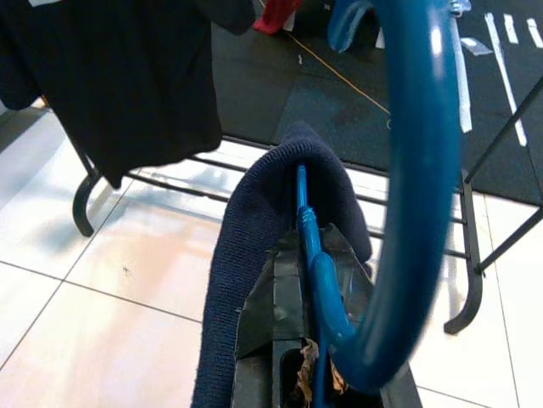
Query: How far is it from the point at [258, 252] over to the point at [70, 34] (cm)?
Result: approx. 57.5 cm
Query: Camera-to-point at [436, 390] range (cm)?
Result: approx. 73.6 cm
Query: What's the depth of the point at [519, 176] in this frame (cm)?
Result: approx. 110.8 cm
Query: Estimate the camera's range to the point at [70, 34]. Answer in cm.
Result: approx. 52.1 cm
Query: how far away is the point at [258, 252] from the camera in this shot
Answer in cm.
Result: approx. 11.3 cm
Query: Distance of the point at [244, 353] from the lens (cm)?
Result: approx. 6.3 cm
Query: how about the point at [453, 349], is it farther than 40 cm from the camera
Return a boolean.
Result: true
